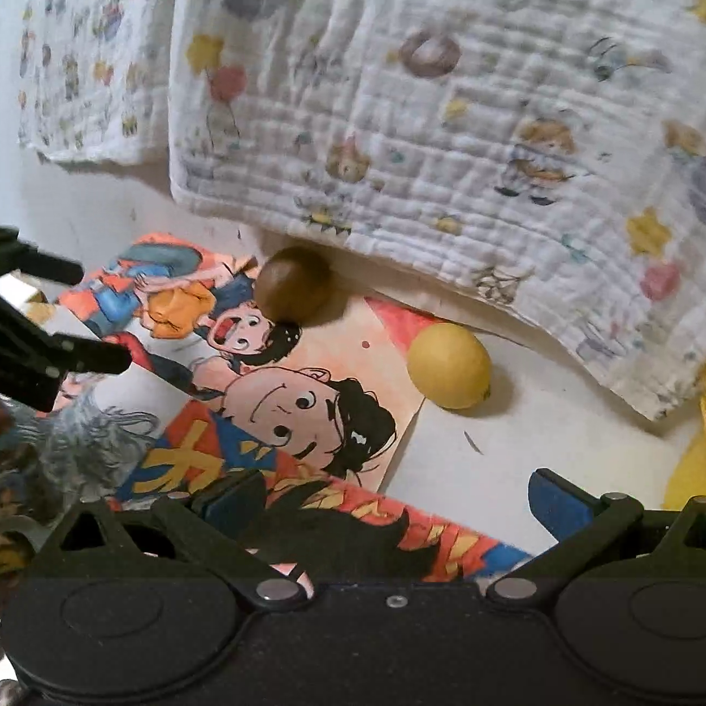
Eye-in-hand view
A string stretched from the blanket at (x=611, y=172) to the lemon at (x=448, y=364) would measure 16cm.
A gripper closing on the kiwi at (x=291, y=288) needs an opening of about 7cm.
The lemon at (x=448, y=364) has a depth from the camera of 27cm.
A grasp on the lemon at (x=448, y=364) requires a jaw opening of about 6cm.
From the viewpoint of this photo, the kiwi at (x=291, y=288) is 31cm away.
